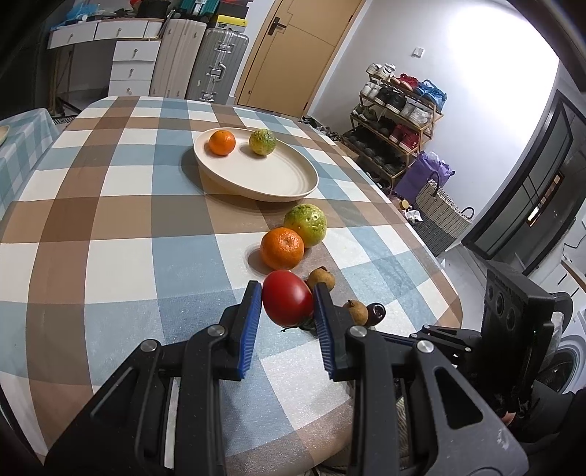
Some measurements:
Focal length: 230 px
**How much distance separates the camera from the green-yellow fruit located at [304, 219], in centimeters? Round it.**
23

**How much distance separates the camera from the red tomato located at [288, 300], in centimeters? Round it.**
12

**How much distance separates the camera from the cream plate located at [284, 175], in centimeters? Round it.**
36

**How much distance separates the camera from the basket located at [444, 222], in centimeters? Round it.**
96

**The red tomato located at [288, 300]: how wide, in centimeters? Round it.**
3

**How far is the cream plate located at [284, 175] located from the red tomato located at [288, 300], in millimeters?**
272

